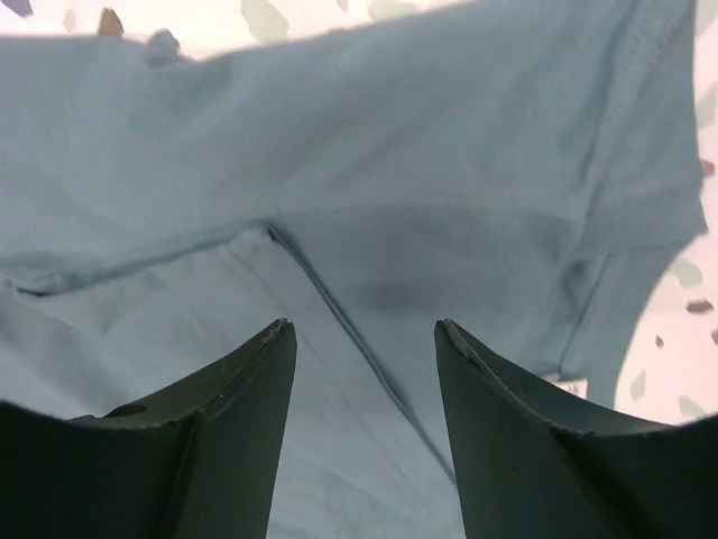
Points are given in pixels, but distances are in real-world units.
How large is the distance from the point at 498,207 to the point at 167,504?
0.504 feet

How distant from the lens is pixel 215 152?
0.18 metres

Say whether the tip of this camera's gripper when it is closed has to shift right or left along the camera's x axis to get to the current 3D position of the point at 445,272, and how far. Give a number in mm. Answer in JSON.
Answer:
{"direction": "right", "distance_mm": 34}

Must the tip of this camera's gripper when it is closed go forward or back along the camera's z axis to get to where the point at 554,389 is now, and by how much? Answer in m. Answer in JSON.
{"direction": "back", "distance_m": 0.062}

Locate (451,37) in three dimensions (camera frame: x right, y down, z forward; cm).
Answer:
(3.0, -8.6, 15.8)

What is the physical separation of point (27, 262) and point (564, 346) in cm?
24.6

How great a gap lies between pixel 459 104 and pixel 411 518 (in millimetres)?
207

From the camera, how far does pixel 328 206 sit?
182mm

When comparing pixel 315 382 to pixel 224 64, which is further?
pixel 315 382

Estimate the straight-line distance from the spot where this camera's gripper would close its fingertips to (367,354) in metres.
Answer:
0.06

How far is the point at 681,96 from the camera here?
0.16m

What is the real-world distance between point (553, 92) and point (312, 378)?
0.517ft

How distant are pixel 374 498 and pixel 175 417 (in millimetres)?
192

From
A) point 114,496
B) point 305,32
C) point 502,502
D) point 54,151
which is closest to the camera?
point 114,496

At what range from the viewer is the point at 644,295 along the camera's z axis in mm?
186

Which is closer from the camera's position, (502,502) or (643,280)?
(502,502)

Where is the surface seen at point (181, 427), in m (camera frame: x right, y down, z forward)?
(-0.026, 0.021, 0.061)

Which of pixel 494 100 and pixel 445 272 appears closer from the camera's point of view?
pixel 494 100

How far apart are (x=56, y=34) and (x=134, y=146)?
0.05m

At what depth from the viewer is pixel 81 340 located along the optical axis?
20.9 cm

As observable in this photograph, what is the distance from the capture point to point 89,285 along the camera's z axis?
0.20 m

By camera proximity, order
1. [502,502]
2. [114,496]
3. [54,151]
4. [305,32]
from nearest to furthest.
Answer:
[114,496] → [502,502] → [305,32] → [54,151]

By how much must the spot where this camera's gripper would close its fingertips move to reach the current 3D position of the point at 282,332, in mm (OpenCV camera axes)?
(-24, -2, -21)

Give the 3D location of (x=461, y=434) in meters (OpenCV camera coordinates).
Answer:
(0.023, 0.039, 0.110)

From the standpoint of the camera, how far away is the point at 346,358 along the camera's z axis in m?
0.20

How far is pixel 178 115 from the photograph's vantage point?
0.17 meters

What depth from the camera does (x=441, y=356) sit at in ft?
0.46
